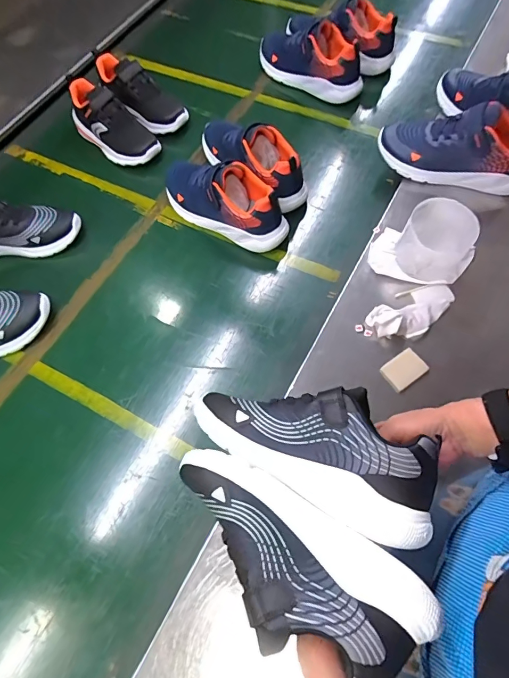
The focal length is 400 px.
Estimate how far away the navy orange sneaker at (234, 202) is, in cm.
68.8
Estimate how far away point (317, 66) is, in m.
0.807
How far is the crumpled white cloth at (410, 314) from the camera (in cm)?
58.7
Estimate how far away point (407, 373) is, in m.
0.557
